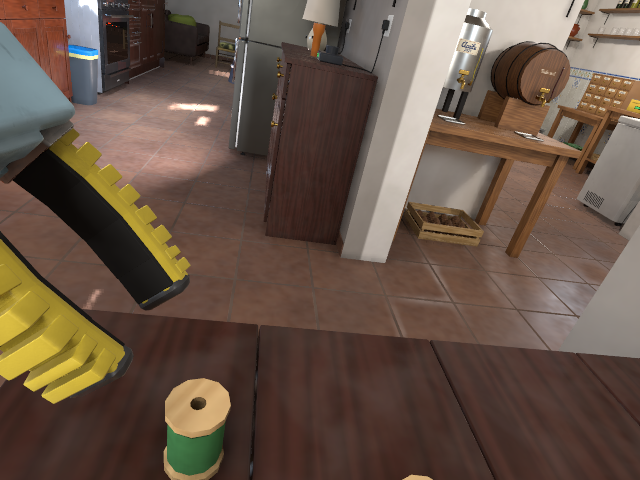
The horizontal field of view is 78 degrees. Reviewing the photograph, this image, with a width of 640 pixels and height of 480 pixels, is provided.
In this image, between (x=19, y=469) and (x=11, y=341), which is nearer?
(x=11, y=341)

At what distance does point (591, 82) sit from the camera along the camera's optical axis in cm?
559.1

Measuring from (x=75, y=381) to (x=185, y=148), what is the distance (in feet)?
10.149

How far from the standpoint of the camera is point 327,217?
204.6 cm

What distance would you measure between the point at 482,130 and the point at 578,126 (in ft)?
16.498

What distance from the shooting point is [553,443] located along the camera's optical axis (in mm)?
277

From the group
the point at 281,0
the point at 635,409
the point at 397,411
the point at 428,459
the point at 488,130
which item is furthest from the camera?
the point at 281,0

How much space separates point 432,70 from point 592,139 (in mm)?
4609

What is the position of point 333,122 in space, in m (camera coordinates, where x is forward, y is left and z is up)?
(1.811, -0.062, 0.537)

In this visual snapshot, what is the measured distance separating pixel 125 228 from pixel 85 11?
14.224 ft

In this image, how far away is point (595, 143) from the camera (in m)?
5.028

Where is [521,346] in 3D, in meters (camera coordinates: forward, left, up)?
(1.676, -0.852, -0.450)

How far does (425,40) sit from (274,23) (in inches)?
58.84

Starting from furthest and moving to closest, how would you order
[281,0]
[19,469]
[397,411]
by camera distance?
1. [281,0]
2. [397,411]
3. [19,469]

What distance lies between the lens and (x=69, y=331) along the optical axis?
0.461ft

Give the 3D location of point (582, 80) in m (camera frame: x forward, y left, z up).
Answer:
(6.087, -4.032, 2.450)

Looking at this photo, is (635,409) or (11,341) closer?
(11,341)

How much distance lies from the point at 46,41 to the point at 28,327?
3.642m

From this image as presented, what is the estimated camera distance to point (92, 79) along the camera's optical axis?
340.7 centimetres

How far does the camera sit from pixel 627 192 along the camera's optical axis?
3352 mm

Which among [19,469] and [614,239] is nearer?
[19,469]

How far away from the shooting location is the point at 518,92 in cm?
214.7

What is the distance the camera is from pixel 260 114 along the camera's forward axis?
296.5cm
